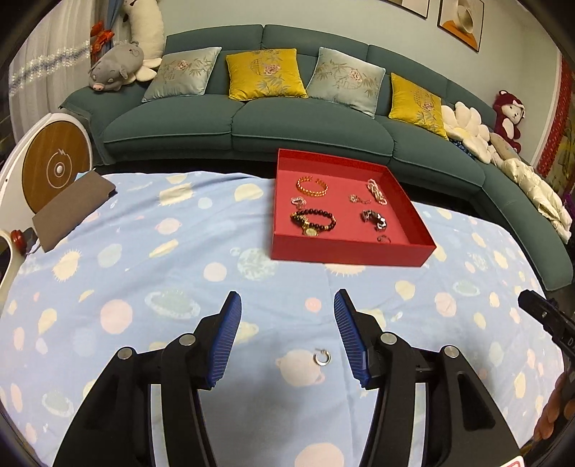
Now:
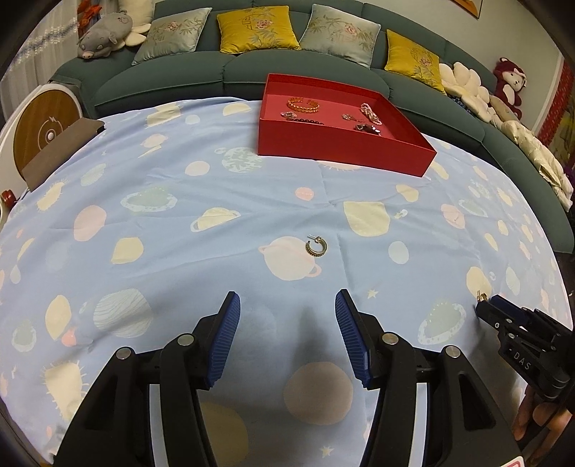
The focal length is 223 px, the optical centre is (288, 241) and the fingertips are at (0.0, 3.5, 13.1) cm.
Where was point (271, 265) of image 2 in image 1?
[285, 375]
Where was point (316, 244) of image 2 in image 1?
[321, 355]
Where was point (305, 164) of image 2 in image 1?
[314, 271]
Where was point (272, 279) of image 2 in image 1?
[286, 386]
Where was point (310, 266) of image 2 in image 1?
[316, 374]
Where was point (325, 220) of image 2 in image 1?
[330, 333]
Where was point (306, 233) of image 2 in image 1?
[313, 346]
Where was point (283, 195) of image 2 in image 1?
[294, 308]
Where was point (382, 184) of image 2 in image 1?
[383, 285]
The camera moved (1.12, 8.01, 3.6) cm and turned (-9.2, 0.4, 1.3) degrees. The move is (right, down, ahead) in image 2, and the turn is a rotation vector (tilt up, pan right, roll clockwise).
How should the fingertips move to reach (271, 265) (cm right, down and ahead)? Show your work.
In image 1: (285, 375)
Lens distortion: too large to triangulate
Depth by eye ~ 17.0 cm
Right of the camera = (x - centre x) * depth / focal length = (271 - 288) * 17.0 / 223 = -1.3 cm
Down from the camera = (y - centre y) * depth / focal length = (265 - 241) * 17.0 / 223 = 1.8 cm
Offset = (right, down, depth) - fingertips = (-1.3, 1.8, 17.0) - (0.0, 3.5, 13.1) = (-1.3, -1.7, 3.9) cm
Would the fingertips close on that exact spot? no
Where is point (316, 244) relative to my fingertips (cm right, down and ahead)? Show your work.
In image 1: (321, 355)
Lens distortion: too large to triangulate
Depth by eye ~ 18.6 cm
Right of the camera = (x - centre x) * depth / focal length = (316 - 288) * 18.6 / 223 = 2.3 cm
Down from the camera = (y - centre y) * depth / focal length = (244 - 241) * 18.6 / 223 = 0.3 cm
Offset = (right, down, depth) - fingertips = (2.3, 0.3, 18.6) - (0.0, 3.5, 13.1) = (2.3, -3.2, 5.5) cm
Would the fingertips close on that exact spot? no
